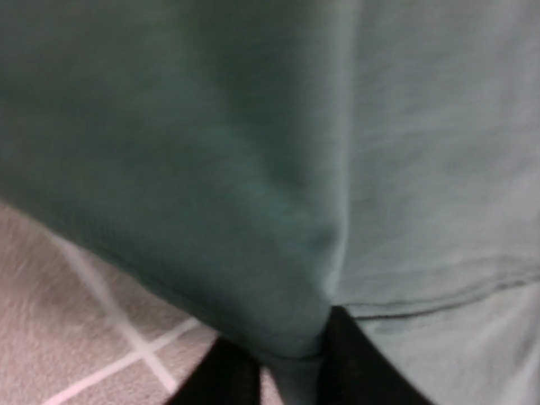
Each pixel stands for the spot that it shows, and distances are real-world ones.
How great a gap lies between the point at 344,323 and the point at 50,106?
7.1cm

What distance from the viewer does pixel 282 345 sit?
0.327ft

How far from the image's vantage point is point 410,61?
11.3 centimetres

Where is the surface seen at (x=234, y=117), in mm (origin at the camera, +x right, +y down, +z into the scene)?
(-8, -18, 110)

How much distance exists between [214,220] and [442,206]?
0.200 ft

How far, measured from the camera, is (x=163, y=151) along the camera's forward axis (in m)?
0.106

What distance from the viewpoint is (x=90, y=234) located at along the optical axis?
105 millimetres

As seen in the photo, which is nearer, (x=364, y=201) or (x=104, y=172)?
(x=104, y=172)

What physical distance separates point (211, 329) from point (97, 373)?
2.9 cm

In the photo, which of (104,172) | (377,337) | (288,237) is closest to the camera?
(104,172)

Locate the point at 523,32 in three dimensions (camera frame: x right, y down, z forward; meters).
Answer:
(0.057, -0.038, 0.116)

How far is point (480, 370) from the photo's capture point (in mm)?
168

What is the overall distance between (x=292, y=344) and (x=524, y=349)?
11.1 centimetres

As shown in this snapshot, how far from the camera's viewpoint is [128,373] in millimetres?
125

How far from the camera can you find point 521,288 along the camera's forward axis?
0.510 feet

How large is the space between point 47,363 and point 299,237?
0.212ft

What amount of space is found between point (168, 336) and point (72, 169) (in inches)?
1.83

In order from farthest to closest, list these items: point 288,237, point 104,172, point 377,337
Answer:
point 377,337
point 288,237
point 104,172

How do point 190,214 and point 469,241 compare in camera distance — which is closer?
point 190,214

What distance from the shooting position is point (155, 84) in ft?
0.334

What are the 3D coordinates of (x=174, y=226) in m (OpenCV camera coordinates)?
(-0.021, 0.005, 0.110)

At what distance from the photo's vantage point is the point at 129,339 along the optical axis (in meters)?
0.119

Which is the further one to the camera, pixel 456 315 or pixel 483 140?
pixel 456 315
